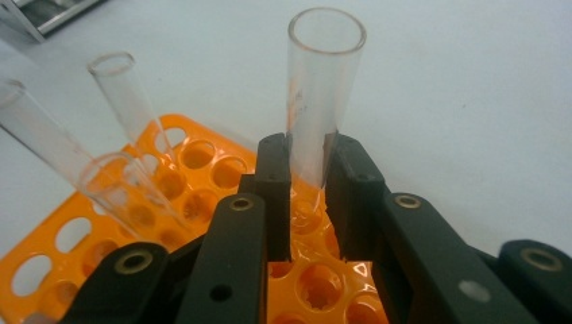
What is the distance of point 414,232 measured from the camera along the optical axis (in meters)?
0.063

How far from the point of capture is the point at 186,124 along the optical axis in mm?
173

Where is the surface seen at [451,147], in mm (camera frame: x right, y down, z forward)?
(117, -10, 206)

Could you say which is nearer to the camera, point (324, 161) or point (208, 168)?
point (324, 161)

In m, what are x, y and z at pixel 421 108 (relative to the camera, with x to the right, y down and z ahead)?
(0.106, -0.041, 0.227)

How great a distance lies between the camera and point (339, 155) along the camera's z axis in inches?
3.49

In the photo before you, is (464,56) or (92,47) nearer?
(464,56)

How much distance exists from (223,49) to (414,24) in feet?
0.620

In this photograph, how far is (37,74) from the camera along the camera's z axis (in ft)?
0.941

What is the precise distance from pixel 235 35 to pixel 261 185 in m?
0.261

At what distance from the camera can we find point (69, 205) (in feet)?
0.487

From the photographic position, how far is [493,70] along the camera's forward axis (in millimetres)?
243

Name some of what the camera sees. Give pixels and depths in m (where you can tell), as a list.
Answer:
- rack (201, 153): 0.163 m
- clear test tube (324, 81)

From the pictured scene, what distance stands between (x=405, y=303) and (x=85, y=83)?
31.9 cm

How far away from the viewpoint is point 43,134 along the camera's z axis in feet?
0.360

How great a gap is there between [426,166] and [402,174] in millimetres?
18

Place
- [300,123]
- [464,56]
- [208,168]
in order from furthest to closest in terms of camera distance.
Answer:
[464,56] → [208,168] → [300,123]

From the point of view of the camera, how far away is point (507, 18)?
0.278m
